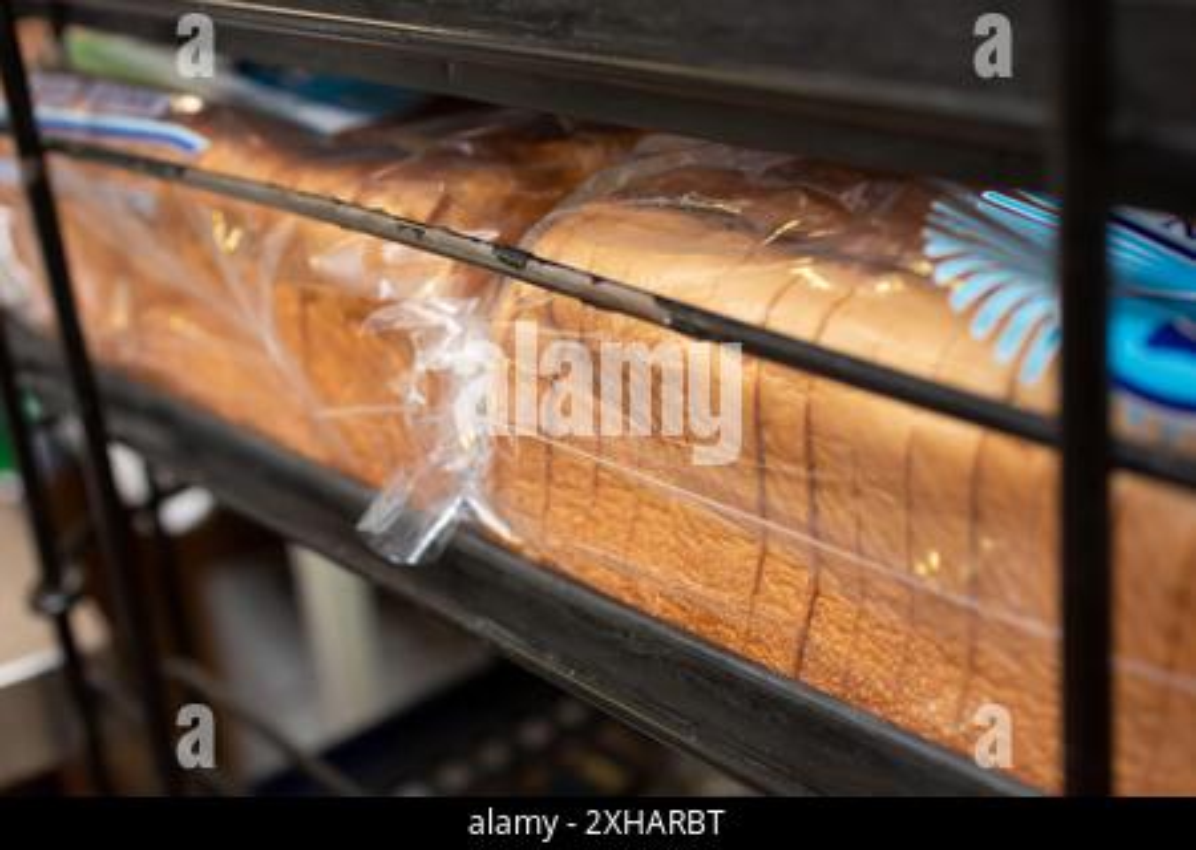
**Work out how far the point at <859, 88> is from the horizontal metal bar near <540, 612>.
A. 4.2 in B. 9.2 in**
B. 9.2 in

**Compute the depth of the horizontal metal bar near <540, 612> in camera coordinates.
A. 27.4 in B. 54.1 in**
A. 27.4 in

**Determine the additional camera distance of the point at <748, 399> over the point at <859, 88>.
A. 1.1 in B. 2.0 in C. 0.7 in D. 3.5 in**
D. 3.5 in

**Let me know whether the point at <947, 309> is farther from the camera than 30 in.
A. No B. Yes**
A. No

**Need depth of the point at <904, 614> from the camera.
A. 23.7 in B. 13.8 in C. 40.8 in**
A. 23.7 in

